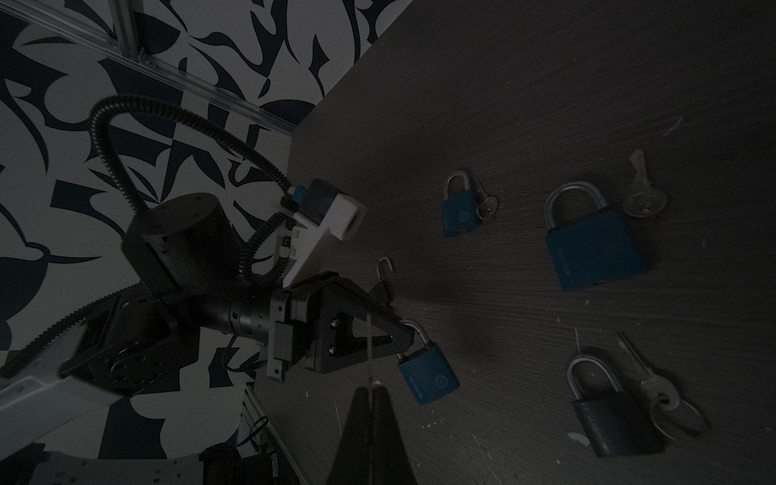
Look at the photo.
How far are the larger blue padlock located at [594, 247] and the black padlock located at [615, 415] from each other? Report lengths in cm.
9.1 centimeters
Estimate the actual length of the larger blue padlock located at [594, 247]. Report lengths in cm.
7.0 centimeters
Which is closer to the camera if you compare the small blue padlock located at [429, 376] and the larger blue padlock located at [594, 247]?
the larger blue padlock
